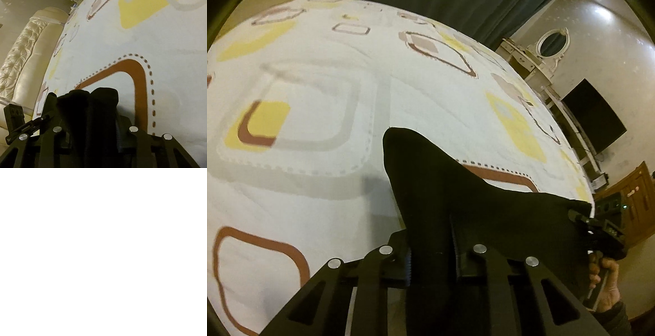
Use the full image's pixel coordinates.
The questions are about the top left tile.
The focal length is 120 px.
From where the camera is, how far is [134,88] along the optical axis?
15.1 cm

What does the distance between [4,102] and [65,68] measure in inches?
34.19

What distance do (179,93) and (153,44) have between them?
8.0 cm

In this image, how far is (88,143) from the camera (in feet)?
0.243

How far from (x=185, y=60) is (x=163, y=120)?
0.068m

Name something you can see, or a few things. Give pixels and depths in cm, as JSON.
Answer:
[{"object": "cream tufted headboard", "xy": [20, 63], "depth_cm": 103.7}, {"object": "white bedspread", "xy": [189, 69], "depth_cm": 9.4}]

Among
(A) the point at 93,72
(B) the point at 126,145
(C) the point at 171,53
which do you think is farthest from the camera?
(A) the point at 93,72

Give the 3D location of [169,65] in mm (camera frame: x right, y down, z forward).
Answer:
(77, -21, 117)

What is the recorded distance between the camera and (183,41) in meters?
0.106

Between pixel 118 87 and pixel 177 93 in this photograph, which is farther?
pixel 118 87

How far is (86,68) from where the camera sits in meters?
0.297

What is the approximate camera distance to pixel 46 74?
3.319ft

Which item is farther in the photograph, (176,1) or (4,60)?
(4,60)

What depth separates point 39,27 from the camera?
4.207ft

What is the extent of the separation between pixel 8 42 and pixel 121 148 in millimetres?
1888

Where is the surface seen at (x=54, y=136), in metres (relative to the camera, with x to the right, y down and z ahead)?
(-0.033, 0.036, 0.067)

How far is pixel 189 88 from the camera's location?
3.53 inches

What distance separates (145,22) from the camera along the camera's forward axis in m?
0.170
